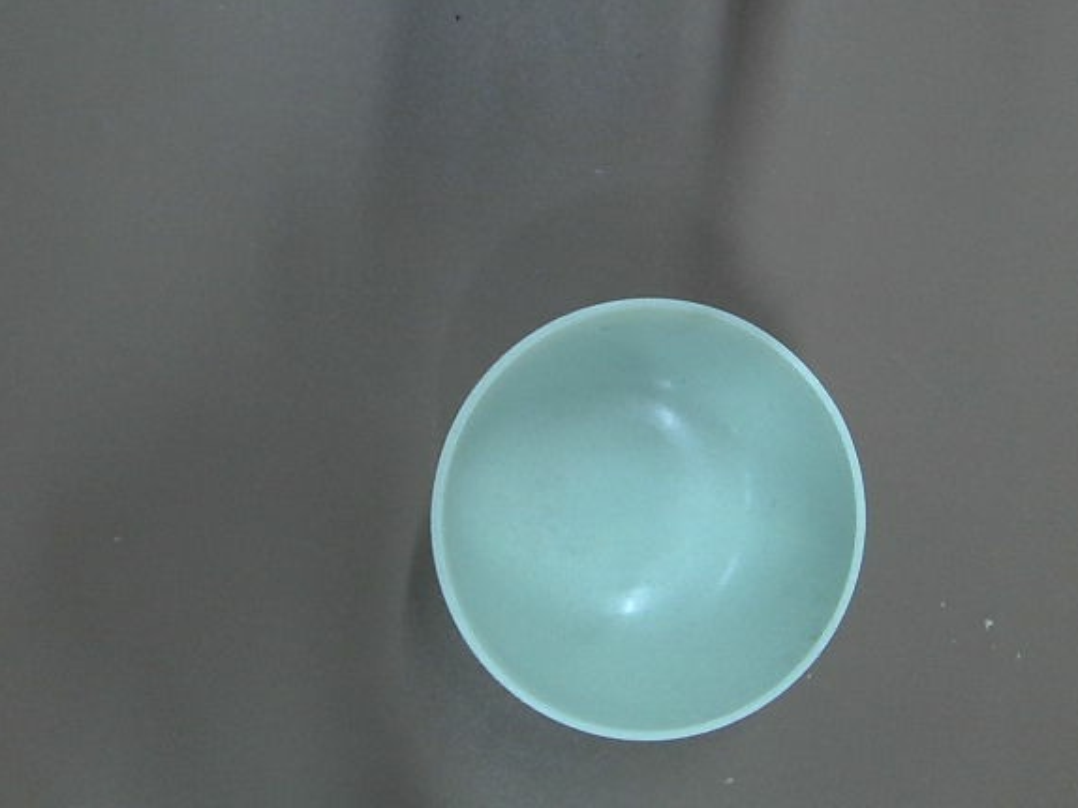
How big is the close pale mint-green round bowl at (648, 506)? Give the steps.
True span ≈ 13.6 cm
Edge pixels: (648, 299), (648, 739)
Apparent span = 739 − 299 = 440 px
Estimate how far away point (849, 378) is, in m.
0.33
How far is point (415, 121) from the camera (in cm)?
32.1
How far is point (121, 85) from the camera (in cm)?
31.3
